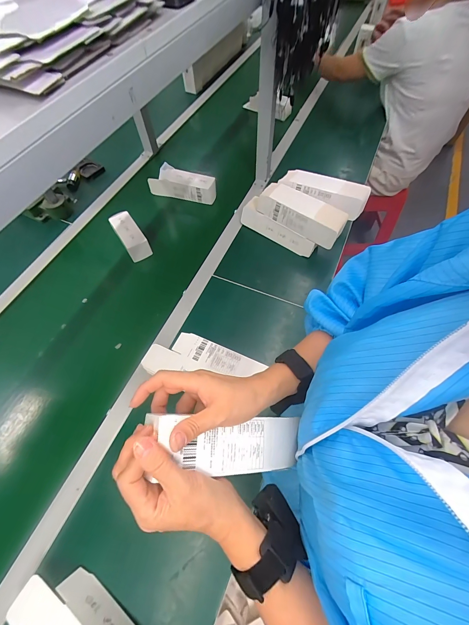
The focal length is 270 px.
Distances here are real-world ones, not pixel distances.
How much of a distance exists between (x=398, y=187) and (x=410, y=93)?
37.9cm

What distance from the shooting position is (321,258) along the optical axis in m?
0.757

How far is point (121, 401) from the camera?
0.584 m

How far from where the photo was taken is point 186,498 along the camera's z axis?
235mm

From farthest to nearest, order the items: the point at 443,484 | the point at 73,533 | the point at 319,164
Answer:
the point at 319,164, the point at 73,533, the point at 443,484

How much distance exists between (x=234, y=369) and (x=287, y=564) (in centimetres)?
35.3

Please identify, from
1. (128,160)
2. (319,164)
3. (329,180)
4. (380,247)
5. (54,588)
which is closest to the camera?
(380,247)

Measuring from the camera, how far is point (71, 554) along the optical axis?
0.448m

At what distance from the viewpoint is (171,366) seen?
58.7cm

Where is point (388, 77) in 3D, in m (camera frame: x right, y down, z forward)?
(0.628, -0.958, 1.106)

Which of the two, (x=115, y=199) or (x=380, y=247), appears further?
(x=115, y=199)

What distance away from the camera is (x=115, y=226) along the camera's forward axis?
0.771 m

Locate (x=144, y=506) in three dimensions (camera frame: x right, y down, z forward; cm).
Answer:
(-7.8, 16.7, 23.4)

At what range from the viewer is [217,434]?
0.286 m

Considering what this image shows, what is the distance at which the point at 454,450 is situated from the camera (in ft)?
0.521

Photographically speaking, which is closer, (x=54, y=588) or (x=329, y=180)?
(x=54, y=588)

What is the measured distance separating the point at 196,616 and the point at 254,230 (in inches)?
32.40

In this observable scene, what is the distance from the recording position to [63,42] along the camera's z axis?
0.917 feet

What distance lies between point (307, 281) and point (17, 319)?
2.722 feet

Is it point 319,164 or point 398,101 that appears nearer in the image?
point 398,101

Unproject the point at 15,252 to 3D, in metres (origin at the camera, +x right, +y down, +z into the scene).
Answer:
(-0.682, -0.188, 0.844)

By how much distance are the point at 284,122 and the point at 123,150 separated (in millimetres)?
649

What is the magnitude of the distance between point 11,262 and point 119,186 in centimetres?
41.1
